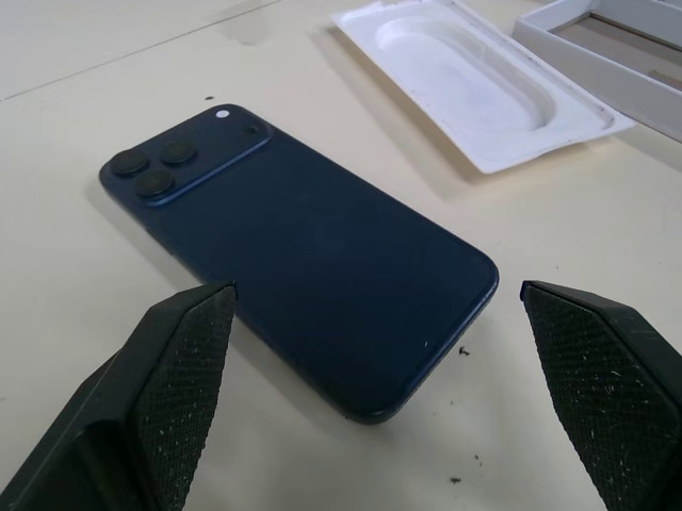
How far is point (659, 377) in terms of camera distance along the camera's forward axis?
2.38 inches

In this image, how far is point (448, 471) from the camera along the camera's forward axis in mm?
108

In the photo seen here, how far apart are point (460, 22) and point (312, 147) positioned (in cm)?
12.7

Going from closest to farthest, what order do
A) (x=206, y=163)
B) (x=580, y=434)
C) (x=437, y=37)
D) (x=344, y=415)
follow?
(x=580, y=434)
(x=344, y=415)
(x=206, y=163)
(x=437, y=37)

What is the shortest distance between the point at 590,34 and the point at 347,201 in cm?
21.1

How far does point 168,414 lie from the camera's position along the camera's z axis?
0.07 m

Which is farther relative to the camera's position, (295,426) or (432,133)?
(432,133)

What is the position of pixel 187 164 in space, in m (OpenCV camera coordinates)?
(-0.063, -0.038, 0.168)

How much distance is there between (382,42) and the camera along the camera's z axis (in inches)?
9.31

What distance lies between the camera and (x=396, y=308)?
0.411ft

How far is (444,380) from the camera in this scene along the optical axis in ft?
0.40

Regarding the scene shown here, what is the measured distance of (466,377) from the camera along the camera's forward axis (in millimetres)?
122

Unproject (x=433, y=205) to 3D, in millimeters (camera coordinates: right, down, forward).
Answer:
(38, -22, 174)

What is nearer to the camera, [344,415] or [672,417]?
[672,417]

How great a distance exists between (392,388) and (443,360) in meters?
0.02

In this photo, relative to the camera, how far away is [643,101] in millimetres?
195

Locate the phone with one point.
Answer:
(309, 257)
